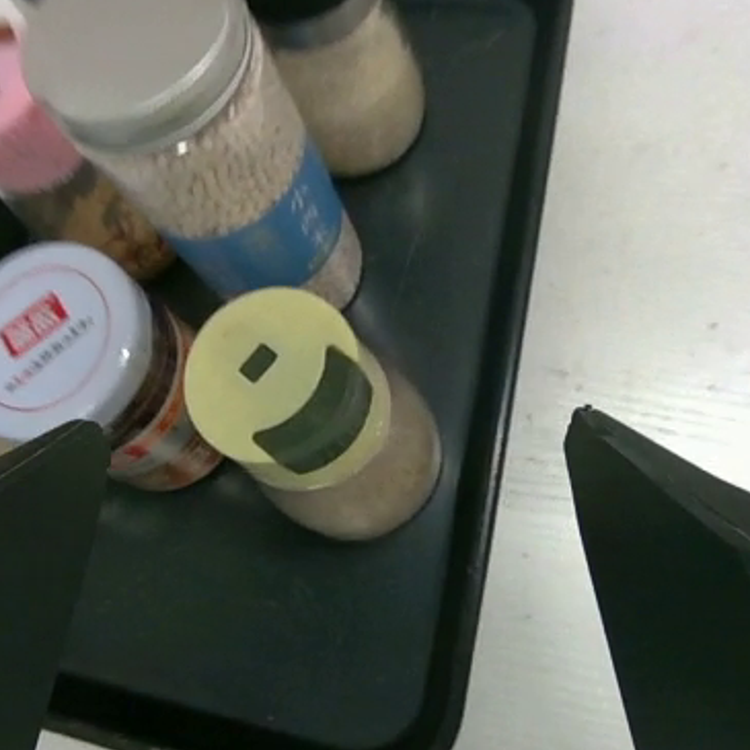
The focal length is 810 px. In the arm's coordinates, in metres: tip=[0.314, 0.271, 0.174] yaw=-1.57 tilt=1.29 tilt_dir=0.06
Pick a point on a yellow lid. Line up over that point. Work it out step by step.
Yellow lid: at (264, 354)
Going straight down, the gripper lands at: (443, 548)
Offset right in the image ~ -0.028 m
Offset up in the image ~ 0.033 m
Image right, in the arm's axes = (cos(yaw), sin(yaw)) = (cos(-1.57), sin(-1.57)) = (0.001, -1.000)
Image up, in the arm's axes = (-sin(yaw), cos(yaw)) = (1.000, 0.001)
Move = offset right * image right + offset up * image up = -0.028 * (0.001, -1.000) + 0.033 * (1.000, 0.001) = (0.033, 0.028) m
Goal = tip + move = (0.314, 0.271) + (0.033, 0.028) = (0.347, 0.299) m
Length of the move = sqrt(0.033**2 + 0.028**2) = 0.043 m
Lined up before the move (within 0.02 m)? 0.043 >= 0.02, so no
